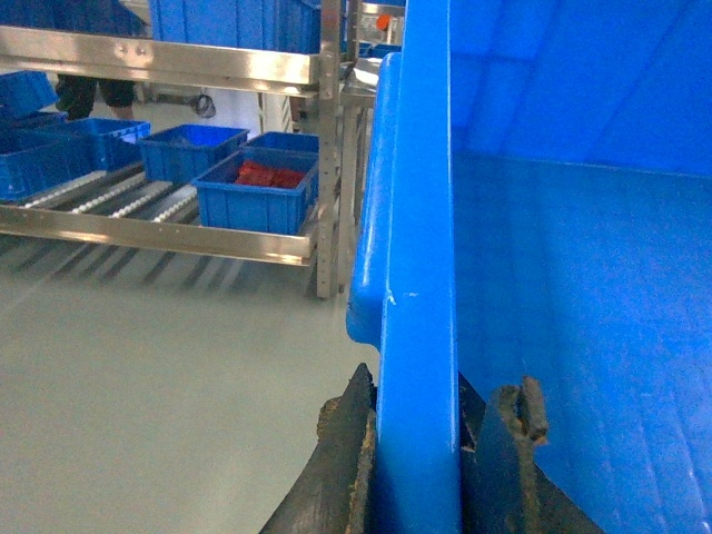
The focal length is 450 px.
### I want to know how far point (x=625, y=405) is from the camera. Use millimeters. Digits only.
243

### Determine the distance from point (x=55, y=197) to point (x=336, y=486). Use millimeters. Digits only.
1972

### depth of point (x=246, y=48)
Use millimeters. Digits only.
1113

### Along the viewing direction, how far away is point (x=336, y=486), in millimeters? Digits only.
65

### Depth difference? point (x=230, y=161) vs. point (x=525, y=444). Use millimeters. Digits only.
1627

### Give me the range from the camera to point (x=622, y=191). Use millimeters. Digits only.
311

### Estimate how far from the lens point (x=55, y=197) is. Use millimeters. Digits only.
1639

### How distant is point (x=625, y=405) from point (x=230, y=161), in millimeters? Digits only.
1668

